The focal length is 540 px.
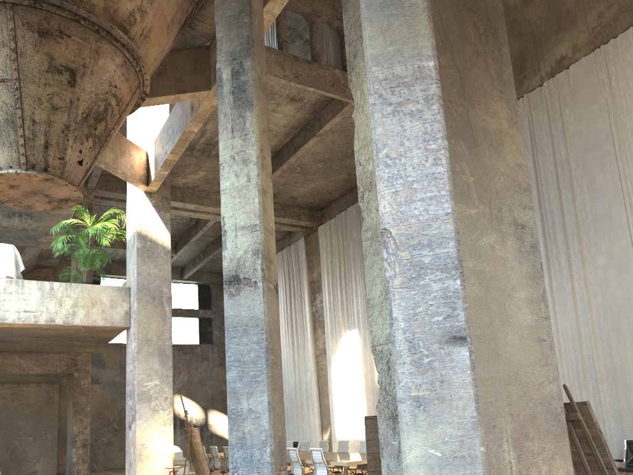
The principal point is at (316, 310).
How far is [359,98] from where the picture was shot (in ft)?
12.9

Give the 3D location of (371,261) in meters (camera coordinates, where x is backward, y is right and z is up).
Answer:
(-3.71, 0.38, 0.34)

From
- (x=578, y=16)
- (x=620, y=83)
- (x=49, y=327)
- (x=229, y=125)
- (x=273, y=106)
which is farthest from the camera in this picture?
(x=273, y=106)

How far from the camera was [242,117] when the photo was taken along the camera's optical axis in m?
4.16

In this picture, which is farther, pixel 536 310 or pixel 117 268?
pixel 117 268

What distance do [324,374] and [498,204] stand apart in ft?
54.7

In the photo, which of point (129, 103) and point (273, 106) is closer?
point (129, 103)

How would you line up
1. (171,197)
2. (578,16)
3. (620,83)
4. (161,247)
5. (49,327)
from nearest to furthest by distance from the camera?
1. (49,327)
2. (161,247)
3. (620,83)
4. (578,16)
5. (171,197)

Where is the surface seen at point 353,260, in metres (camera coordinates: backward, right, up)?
(-18.47, 1.27, 1.73)

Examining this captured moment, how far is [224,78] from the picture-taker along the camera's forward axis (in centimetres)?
426

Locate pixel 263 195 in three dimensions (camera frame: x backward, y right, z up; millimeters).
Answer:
(-4059, -399, 861)

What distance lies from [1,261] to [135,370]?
298 cm

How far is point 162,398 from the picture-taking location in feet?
29.7

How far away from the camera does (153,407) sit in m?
8.94

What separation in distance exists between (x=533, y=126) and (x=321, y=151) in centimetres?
609

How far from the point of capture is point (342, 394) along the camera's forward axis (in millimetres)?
18637

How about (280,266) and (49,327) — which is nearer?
(49,327)

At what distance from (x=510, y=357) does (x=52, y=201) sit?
165 inches

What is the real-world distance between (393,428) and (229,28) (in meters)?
3.35

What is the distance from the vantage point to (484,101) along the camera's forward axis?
385cm

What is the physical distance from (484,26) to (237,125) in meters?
1.99

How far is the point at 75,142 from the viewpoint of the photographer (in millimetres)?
4681

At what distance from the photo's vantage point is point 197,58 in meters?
6.97
